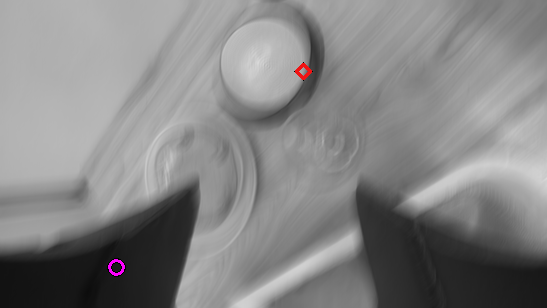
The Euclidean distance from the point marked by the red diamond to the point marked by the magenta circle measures 267 mm.
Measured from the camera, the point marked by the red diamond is 300 mm away.
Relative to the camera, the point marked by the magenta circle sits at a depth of 73 mm.
